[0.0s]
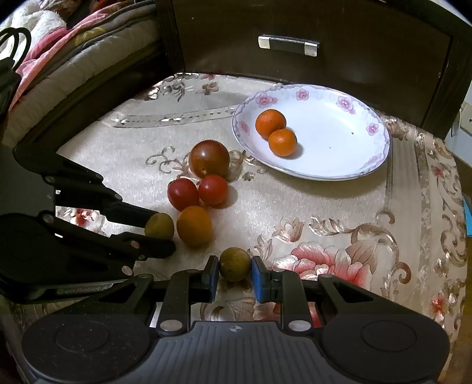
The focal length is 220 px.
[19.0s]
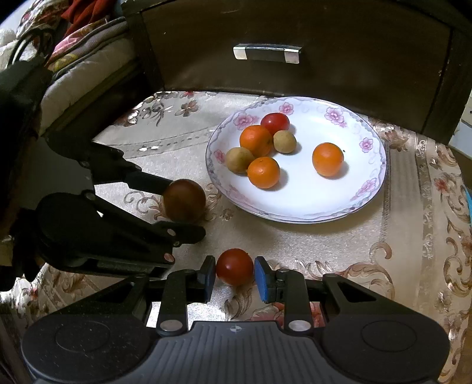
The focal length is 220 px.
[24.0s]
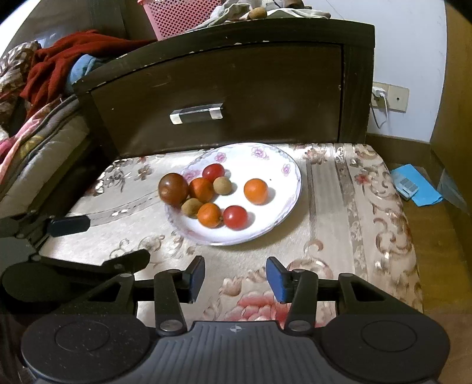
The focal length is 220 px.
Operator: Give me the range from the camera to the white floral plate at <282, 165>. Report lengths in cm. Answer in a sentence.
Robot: Its depth is about 28.6 cm.
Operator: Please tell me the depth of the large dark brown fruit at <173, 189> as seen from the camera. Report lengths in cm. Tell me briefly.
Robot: Around 25.6 cm.
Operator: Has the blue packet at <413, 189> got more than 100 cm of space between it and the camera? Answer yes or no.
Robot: no
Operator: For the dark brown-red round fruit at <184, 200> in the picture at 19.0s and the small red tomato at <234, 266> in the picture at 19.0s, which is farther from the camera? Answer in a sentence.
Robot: The dark brown-red round fruit is deeper.
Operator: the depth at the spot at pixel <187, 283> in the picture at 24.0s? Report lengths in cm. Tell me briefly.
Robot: Depth: 9.1 cm.
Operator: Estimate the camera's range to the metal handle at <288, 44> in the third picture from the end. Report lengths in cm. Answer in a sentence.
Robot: The camera is 23.5 cm from the metal handle at <288, 44> in the third picture from the end.
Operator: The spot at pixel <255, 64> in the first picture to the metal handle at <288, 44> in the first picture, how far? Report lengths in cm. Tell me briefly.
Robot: Just about 7.9 cm.
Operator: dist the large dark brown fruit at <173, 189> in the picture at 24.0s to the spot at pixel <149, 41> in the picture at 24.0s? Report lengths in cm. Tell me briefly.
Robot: Close to 46.0 cm.
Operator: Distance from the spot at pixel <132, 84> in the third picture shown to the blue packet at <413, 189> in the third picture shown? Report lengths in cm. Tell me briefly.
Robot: Somewhere around 82.5 cm.
